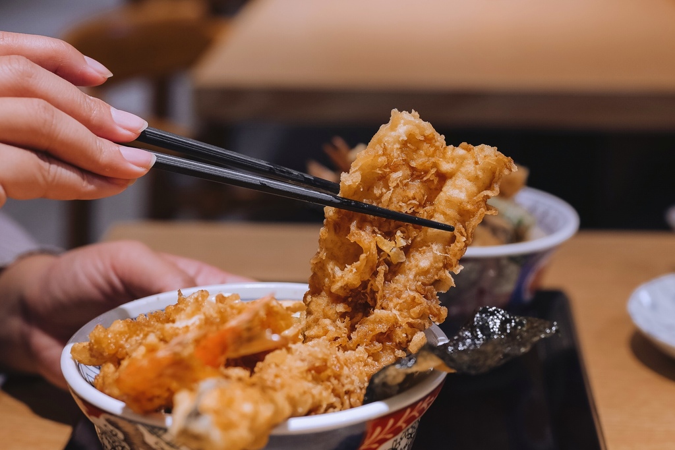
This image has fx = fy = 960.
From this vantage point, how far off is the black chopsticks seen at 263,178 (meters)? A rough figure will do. approx. 0.39 meters
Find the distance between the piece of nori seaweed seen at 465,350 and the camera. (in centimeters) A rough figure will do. approx. 36 centimeters
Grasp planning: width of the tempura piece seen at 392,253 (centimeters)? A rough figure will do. approx. 6 centimeters
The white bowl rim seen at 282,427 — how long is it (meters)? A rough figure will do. approx. 0.14 meters
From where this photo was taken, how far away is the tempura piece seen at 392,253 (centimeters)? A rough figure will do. approx. 40 centimeters
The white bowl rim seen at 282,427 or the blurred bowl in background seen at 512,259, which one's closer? the white bowl rim
